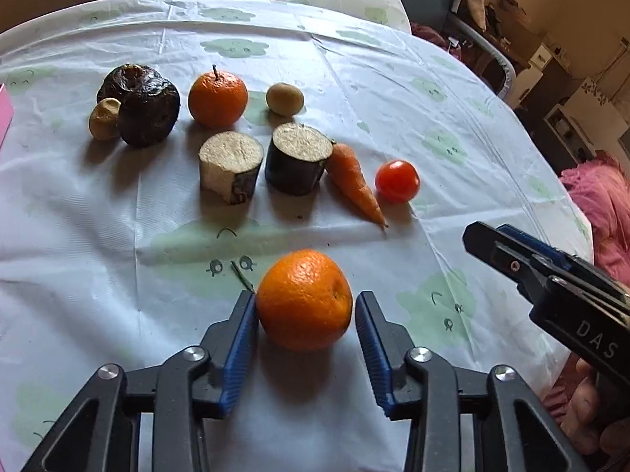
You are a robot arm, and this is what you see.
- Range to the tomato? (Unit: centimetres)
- The depth is 17.4 cm.
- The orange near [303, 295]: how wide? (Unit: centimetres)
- Maybe 3.7 cm.
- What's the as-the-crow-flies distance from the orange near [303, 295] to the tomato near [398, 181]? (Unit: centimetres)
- approx 10.6 cm
